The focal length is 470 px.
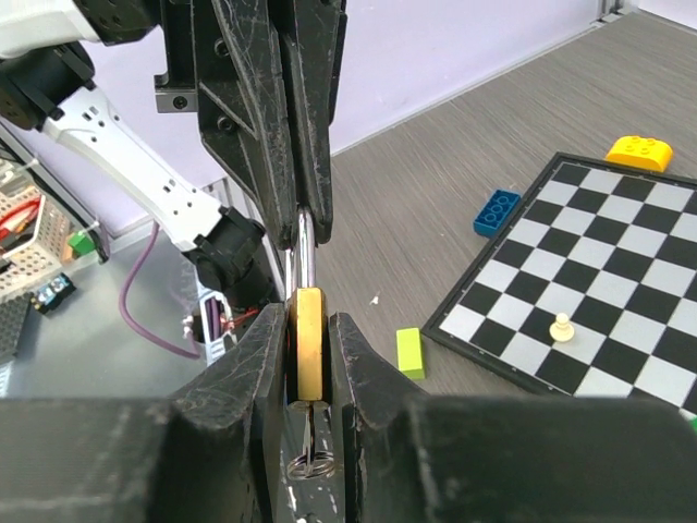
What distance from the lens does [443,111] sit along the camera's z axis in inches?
31.31

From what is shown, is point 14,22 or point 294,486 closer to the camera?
point 14,22

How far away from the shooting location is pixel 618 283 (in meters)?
0.492

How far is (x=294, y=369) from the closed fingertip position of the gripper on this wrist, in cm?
2.9

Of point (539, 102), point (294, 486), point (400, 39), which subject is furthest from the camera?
point (400, 39)

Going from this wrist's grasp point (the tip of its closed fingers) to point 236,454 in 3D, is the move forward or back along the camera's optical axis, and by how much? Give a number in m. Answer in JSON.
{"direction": "back", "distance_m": 0.099}

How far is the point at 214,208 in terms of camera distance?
540mm

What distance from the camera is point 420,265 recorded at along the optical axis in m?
0.607

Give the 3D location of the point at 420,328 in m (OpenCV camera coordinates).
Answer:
(0.079, 0.074, 0.526)

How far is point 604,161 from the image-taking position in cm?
59.9

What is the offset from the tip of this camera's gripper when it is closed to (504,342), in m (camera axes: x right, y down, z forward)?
(0.171, 0.065, 0.339)

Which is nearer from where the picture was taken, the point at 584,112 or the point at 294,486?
the point at 294,486

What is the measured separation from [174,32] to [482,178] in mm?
556

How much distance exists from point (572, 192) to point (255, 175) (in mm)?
515

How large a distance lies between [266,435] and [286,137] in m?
0.098

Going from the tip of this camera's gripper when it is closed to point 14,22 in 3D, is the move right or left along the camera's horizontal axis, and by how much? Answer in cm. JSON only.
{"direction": "left", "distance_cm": 24.2}

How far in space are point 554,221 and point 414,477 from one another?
1.898ft

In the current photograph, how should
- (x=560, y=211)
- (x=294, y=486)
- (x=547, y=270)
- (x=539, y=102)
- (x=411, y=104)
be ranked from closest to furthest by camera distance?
(x=294, y=486) → (x=547, y=270) → (x=560, y=211) → (x=539, y=102) → (x=411, y=104)

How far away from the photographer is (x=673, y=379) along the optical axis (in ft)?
1.383

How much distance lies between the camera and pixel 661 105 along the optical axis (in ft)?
2.159

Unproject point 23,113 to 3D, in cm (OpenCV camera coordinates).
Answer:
(-30.6, -13.9, 42.0)

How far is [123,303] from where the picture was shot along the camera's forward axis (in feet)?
2.330

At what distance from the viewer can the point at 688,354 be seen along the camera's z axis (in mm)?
430

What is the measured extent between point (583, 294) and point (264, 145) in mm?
444

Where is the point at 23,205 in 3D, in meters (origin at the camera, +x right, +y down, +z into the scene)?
(-0.730, -0.126, 1.005)

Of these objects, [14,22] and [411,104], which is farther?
[411,104]

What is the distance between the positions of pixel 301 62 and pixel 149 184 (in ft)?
1.317
